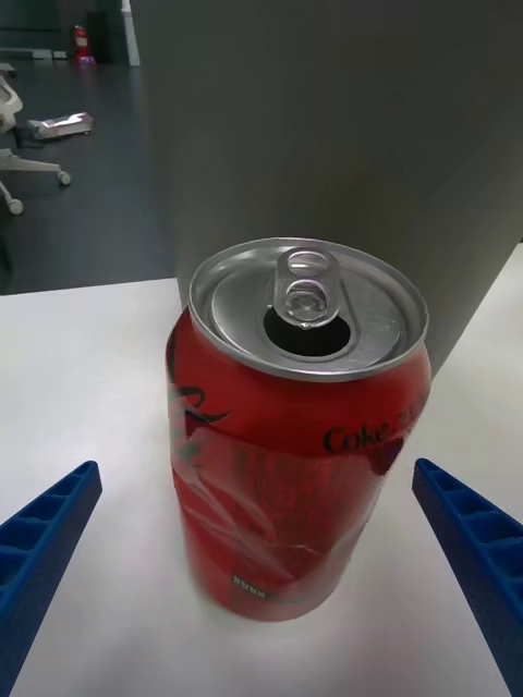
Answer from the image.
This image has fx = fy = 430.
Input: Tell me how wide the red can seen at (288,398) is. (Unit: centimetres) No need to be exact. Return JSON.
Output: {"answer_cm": 5}
